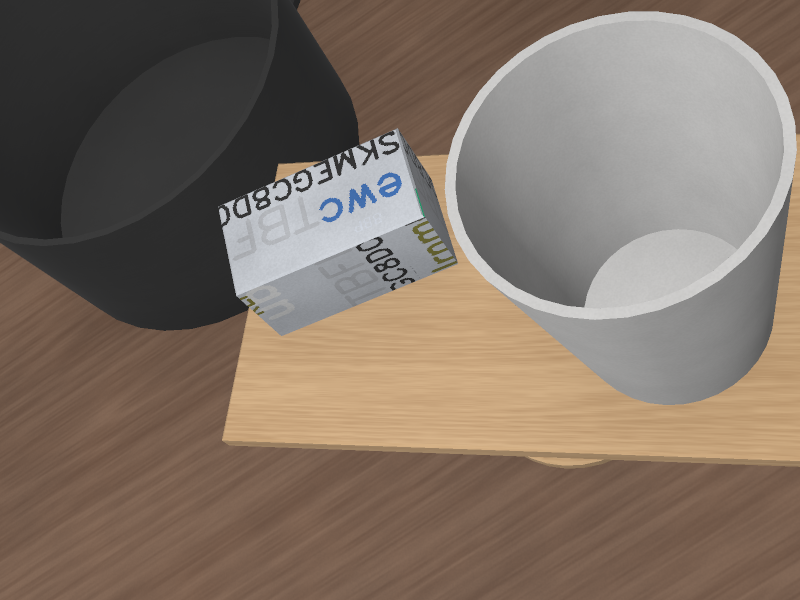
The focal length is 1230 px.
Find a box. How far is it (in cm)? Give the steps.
Position in the image: (336, 234)
Endpoints: (232, 276), (435, 193)
Apparent size = sqrt((435 - 232)^2 + (276 - 193)^2) = 219 px
True size: about 7.8 cm
Distance from the camera = focal length * true size / apparent size = 1230 * 7.8 / 219 = 43.8 cm
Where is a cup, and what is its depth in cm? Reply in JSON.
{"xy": [633, 198], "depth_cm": 40.0}
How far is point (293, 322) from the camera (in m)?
0.448
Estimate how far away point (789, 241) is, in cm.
40.1
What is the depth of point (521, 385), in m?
0.413
